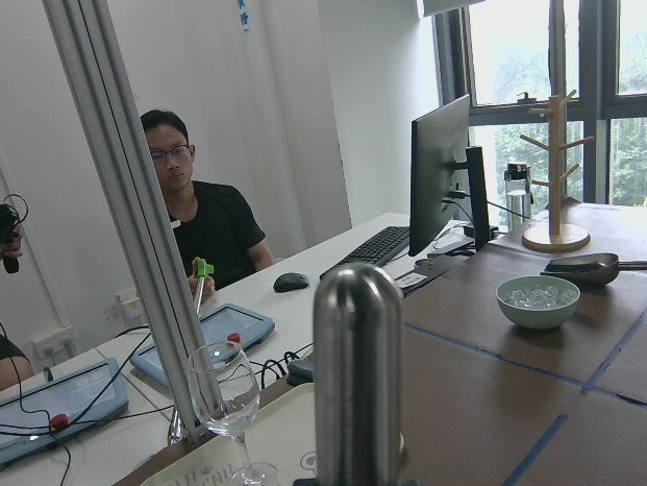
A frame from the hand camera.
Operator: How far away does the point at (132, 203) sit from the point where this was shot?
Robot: 59.8 cm
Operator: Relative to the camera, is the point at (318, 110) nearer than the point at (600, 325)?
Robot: no
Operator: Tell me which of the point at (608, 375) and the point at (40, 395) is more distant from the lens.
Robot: the point at (40, 395)
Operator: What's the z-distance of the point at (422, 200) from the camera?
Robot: 111.8 cm
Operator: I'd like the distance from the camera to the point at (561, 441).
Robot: 59.2 cm
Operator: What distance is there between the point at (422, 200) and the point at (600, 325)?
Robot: 45.6 cm
